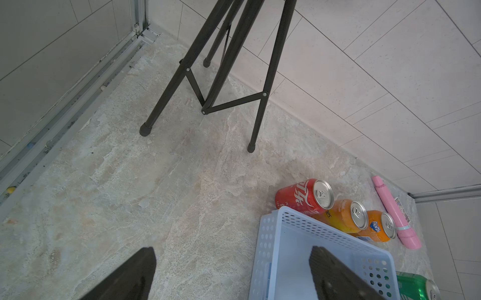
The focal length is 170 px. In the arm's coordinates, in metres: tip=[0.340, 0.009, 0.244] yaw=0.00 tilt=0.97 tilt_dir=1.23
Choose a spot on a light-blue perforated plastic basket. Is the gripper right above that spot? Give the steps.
Light-blue perforated plastic basket: pixel (289, 231)
Going straight down, the gripper lands at: (174, 243)
Gap right in the picture ≈ 0.251 m
Gap up in the picture ≈ 0.019 m
Picture right, in the arm's axes = (cos(yaw), sin(yaw)) = (cos(0.00), sin(0.00)) = (1.000, 0.000)
Picture up, in the arm's axes = (-sin(yaw), cos(yaw)) = (0.000, 1.000)
Move = gap right * picture right + gap up * picture up = 0.251 * (1.000, 0.000) + 0.019 * (0.000, 1.000) = (0.251, 0.019) m
Target = tip + move = (0.340, 0.009) + (0.251, 0.019) = (0.591, 0.028) m
Distance to move = sqrt(0.251^2 + 0.019^2) = 0.252 m
Lined up (within 0.02 m)? 0.252 >= 0.02, so no
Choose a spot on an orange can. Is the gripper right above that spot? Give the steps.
Orange can: pixel (346, 217)
Going straight down, the gripper lands at: (174, 243)
Gap right in the picture ≈ 0.306 m
Gap up in the picture ≈ 0.042 m
Picture right, in the arm's axes = (cos(yaw), sin(yaw)) = (cos(0.00), sin(0.00)) = (1.000, 0.000)
Picture up, in the arm's axes = (-sin(yaw), cos(yaw)) = (0.000, 1.000)
Move = gap right * picture right + gap up * picture up = 0.306 * (1.000, 0.000) + 0.042 * (0.000, 1.000) = (0.306, 0.042) m
Target = tip + move = (0.340, 0.009) + (0.306, 0.042) = (0.646, 0.051) m
Distance to move = sqrt(0.306^2 + 0.042^2) = 0.309 m
Lined up (within 0.02 m)? 0.309 >= 0.02, so no
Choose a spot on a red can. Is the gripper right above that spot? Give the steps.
Red can: pixel (308, 196)
Going straight down, the gripper lands at: (174, 243)
Gap right in the picture ≈ 0.213 m
Gap up in the picture ≈ 0.073 m
Picture right, in the arm's axes = (cos(yaw), sin(yaw)) = (cos(0.00), sin(0.00)) = (1.000, 0.000)
Picture up, in the arm's axes = (-sin(yaw), cos(yaw)) = (0.000, 1.000)
Move = gap right * picture right + gap up * picture up = 0.213 * (1.000, 0.000) + 0.073 * (0.000, 1.000) = (0.213, 0.073) m
Target = tip + move = (0.340, 0.009) + (0.213, 0.073) = (0.553, 0.082) m
Distance to move = sqrt(0.213^2 + 0.073^2) = 0.225 m
Lined up (within 0.02 m)? 0.225 >= 0.02, so no
